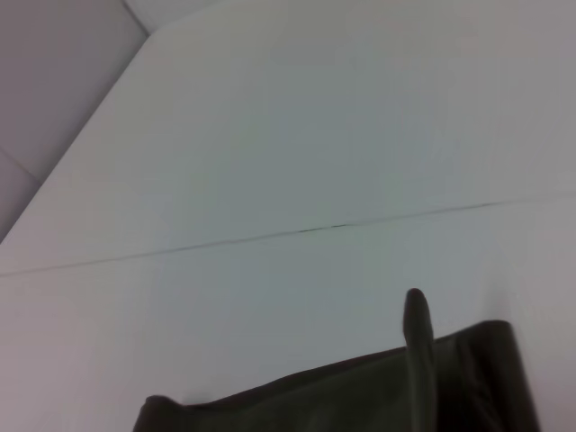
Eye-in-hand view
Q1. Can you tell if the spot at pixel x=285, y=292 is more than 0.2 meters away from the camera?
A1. yes

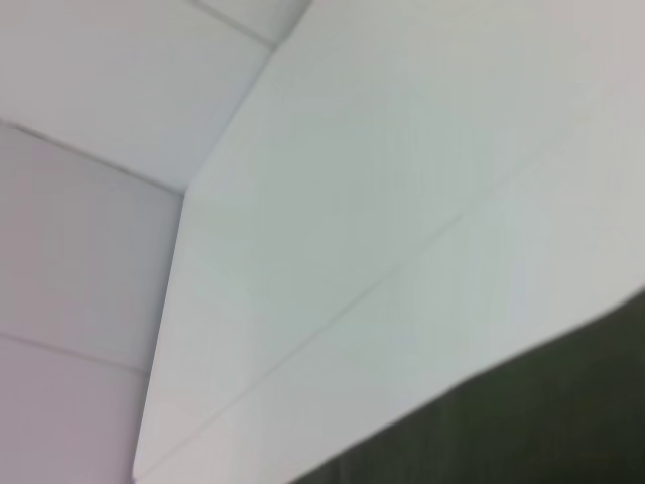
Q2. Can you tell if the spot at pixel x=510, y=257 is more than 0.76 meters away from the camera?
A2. no

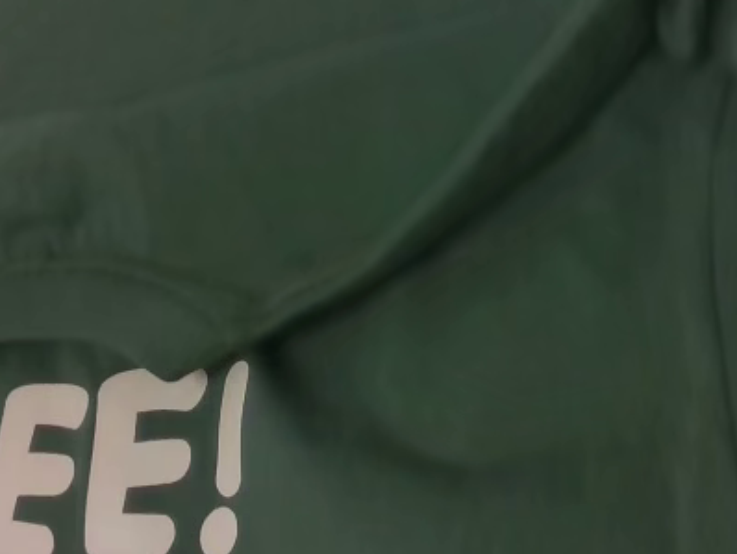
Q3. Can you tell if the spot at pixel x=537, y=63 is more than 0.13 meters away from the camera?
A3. yes

